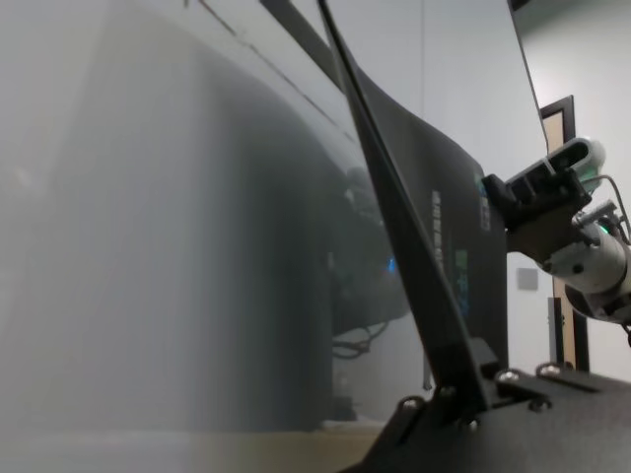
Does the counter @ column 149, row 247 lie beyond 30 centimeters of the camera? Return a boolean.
False

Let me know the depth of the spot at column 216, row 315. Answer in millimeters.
It's 211 millimeters away.

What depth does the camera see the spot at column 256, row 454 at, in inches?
About 9.1 inches from the camera.

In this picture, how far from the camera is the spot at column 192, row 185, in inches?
I'd say 8.0 inches.

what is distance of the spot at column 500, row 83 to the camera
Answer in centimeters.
83.2 centimeters or so.

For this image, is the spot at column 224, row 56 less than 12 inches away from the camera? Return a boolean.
True

